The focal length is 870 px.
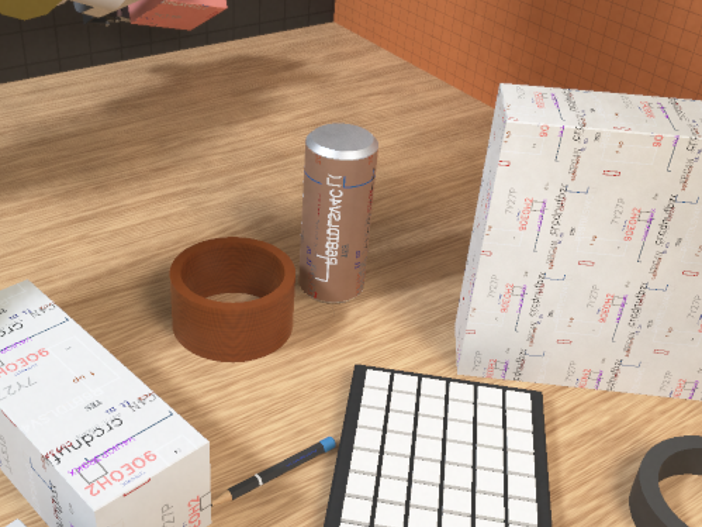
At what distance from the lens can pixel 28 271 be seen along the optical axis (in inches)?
27.29

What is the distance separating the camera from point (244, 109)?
3.190 ft

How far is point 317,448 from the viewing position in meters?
0.55

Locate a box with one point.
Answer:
(698, 248)

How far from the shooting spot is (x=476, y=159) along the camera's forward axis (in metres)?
0.91

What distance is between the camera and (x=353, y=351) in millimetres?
643

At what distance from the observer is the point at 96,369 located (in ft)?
1.65

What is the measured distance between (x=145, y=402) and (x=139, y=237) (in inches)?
11.30

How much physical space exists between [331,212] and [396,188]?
0.732ft

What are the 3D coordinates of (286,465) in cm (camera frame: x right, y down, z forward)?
(-4.0, 12.5, 53.7)

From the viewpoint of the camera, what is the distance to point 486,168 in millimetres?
589

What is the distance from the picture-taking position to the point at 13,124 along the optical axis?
2.960 feet

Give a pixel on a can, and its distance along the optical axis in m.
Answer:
(336, 212), 0.636 m

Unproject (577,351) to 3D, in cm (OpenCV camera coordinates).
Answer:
(15.6, 6.1, 61.1)
